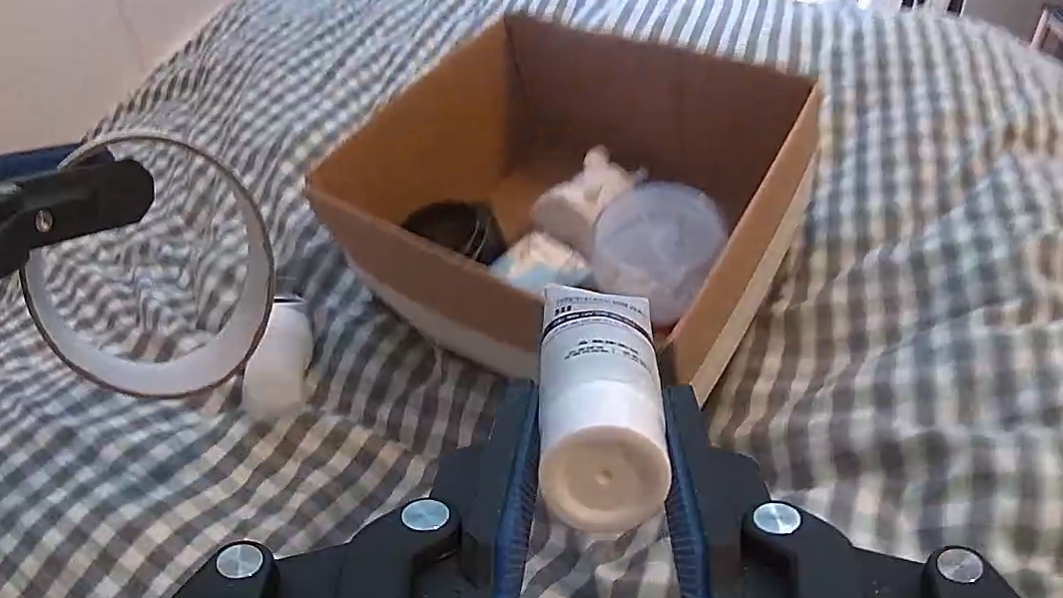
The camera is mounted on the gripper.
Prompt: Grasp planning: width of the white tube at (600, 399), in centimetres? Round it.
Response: 2

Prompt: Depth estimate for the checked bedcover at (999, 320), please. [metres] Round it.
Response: 0.24

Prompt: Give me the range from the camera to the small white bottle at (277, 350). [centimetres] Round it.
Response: 31

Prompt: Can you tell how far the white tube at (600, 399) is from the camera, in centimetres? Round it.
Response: 10

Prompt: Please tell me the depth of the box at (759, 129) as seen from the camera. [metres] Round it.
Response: 0.35

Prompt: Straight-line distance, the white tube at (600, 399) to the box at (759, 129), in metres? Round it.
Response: 0.29

